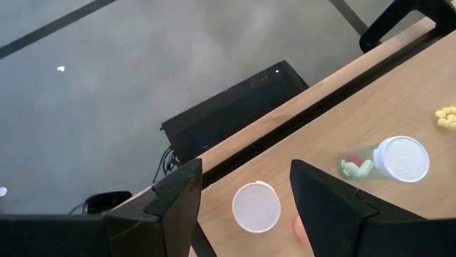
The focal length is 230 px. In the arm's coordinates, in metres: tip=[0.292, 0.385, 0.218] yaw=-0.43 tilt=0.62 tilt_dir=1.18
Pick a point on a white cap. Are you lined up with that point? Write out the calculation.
White cap: at (255, 200)
Spot straight below the gripper: (245, 180)
Offset right in the image ≈ 0.008 m
Offset up in the image ≈ -0.015 m
Image right, in the arm's axes = (cos(yaw), sin(yaw)) = (cos(-0.43), sin(-0.43)) = (0.909, -0.417)
Image up, in the arm's axes = (-sin(yaw), cos(yaw)) = (0.417, 0.909)
Move = offset right × image right + offset up × image up = 0.008 × (0.909, -0.417) + (-0.015) × (0.417, 0.909) = (0.001, -0.017) m
New position = tip + move = (0.292, 0.385) + (0.001, -0.017) = (0.293, 0.368) m
Distance to move = √(0.001² + (-0.017)²) = 0.017 m
Lined up (within 0.02 m)? 0.017 < 0.02, so yes
